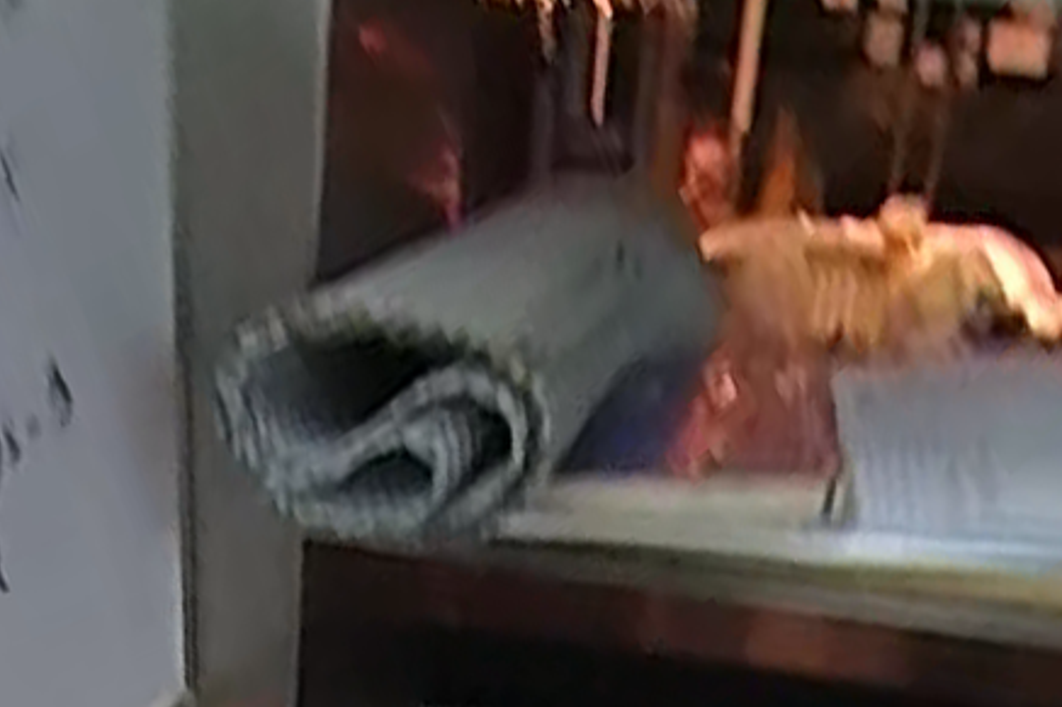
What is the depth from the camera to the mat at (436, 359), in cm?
52.7
